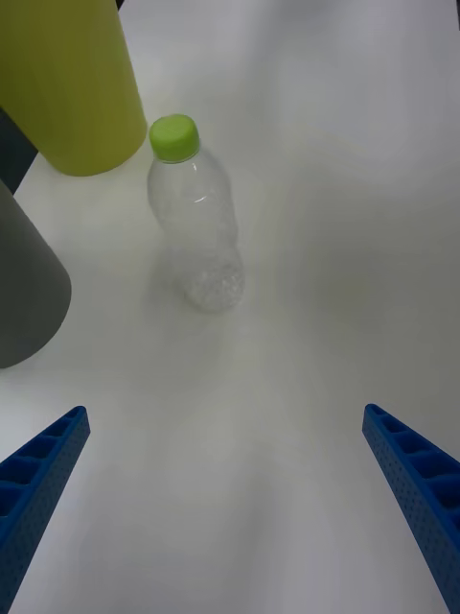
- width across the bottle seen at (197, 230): 5.9 centimeters
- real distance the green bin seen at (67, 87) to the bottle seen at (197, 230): 27.4 centimeters
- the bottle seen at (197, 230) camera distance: 28.7 centimeters
